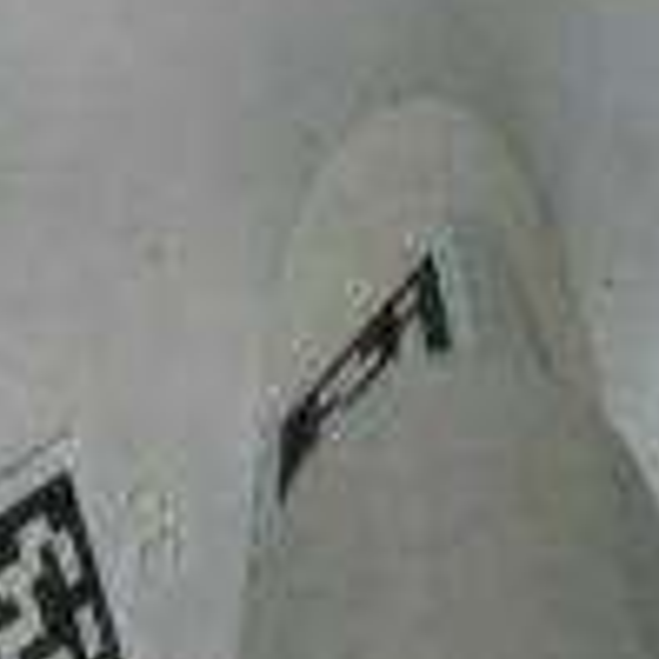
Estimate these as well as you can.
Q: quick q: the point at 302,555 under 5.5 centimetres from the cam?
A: no
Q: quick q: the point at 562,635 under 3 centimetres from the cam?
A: no
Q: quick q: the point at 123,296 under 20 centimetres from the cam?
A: yes
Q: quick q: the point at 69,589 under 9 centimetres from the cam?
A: no
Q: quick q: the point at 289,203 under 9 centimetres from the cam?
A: no
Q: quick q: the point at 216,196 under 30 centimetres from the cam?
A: yes
